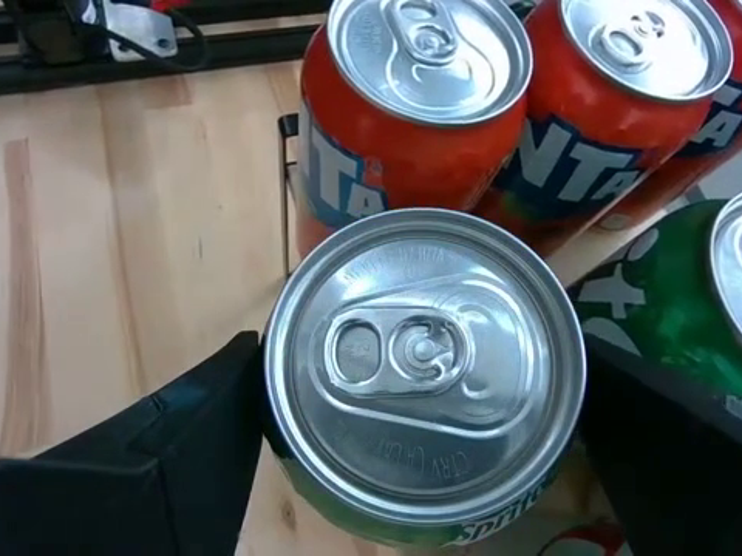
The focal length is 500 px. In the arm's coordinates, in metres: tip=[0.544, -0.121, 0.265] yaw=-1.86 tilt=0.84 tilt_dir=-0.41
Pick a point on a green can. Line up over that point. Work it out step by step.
Green can: pixel (425, 371)
Spot straight below the gripper: (433, 359)
Gap right in the image ≈ -0.005 m
Gap up in the image ≈ -0.008 m
Image right, in the arm's axes = (cos(yaw), sin(yaw)) = (cos(-1.86), sin(-1.86)) = (-0.285, -0.958)
Image up, in the arm's axes = (-sin(yaw), cos(yaw)) = (0.958, -0.285)
Move = gap right * image right + gap up * image up = -0.005 * (-0.285, -0.958) + (-0.008) * (0.958, -0.285) = (-0.006, 0.007) m
New position = tip + move = (0.544, -0.121) + (-0.006, 0.007) = (0.538, -0.114) m
Distance to move = sqrt((-0.006)^2 + 0.007^2) = 0.009 m
Lined up to begin with (within 0.02 m)? 0.009 < 0.02, so yes
